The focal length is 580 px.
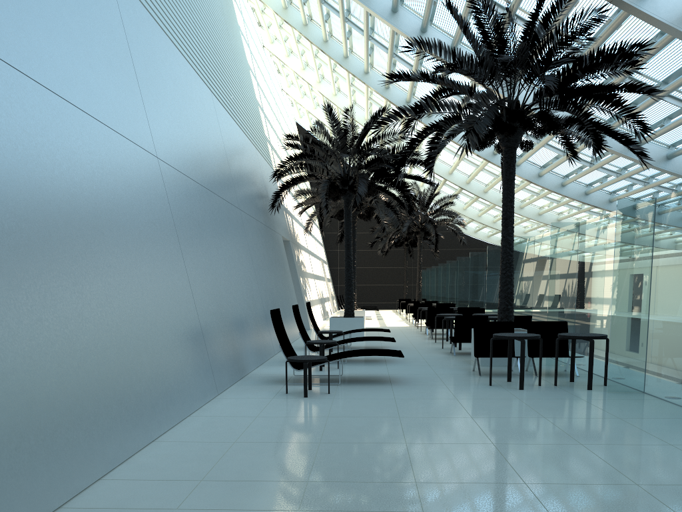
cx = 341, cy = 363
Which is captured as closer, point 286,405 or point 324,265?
point 286,405

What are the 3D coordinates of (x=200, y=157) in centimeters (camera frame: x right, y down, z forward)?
(-246, -363, 1018)

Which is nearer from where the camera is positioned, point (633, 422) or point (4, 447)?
point (4, 447)

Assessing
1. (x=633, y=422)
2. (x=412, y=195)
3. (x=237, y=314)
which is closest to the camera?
(x=633, y=422)

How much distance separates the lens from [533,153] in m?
20.1

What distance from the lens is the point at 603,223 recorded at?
949cm

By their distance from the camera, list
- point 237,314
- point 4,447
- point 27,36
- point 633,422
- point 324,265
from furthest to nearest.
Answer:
point 324,265
point 237,314
point 633,422
point 27,36
point 4,447

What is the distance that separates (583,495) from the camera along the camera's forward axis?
162 inches

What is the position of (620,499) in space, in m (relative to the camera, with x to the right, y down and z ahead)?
(1.94, 0.94, 4.03)

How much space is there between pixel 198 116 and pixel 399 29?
8.20 metres

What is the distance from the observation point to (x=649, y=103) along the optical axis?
13.5 m

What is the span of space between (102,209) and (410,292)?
36705mm

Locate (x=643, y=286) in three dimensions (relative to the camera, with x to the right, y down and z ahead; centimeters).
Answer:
(412, -106, 792)

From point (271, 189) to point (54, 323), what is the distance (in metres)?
15.5

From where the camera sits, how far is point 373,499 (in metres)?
4.05

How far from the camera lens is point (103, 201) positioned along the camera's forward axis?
572cm

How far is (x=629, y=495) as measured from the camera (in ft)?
13.4

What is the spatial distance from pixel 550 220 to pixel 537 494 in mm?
26761

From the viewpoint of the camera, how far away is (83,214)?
17.2ft

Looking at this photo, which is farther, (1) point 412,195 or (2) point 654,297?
(1) point 412,195

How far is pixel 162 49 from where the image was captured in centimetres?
923

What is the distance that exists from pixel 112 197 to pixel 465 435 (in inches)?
171

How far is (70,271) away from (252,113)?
15.4 m
